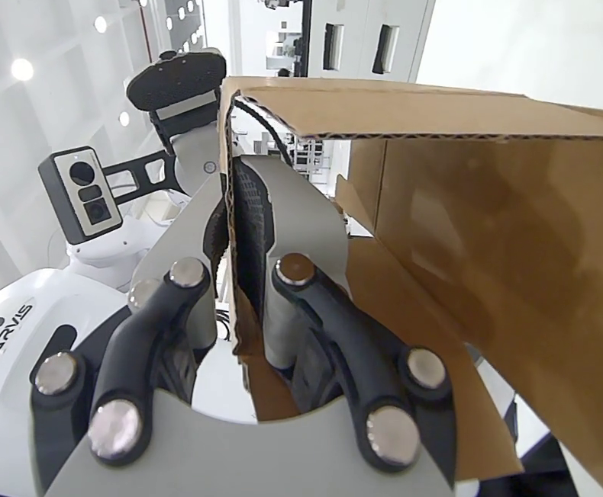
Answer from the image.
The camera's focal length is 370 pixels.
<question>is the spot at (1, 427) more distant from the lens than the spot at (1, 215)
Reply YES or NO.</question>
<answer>NO</answer>
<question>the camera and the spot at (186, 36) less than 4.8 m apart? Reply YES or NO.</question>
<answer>NO</answer>
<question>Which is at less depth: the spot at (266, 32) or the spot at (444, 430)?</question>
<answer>The spot at (444, 430)</answer>
